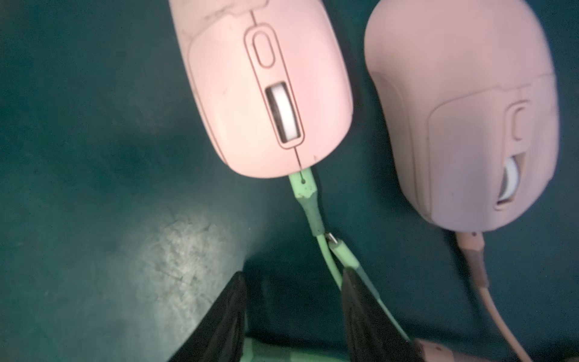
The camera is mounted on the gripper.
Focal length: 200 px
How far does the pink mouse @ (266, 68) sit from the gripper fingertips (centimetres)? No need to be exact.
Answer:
9 centimetres.
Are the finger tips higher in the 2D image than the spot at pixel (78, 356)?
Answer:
Yes.
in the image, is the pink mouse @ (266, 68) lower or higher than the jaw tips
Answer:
In the image, the pink mouse @ (266, 68) appears higher than the jaw tips.
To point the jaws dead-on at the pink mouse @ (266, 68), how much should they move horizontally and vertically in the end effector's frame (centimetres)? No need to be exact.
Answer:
Left by 1 centimetre, up by 9 centimetres.
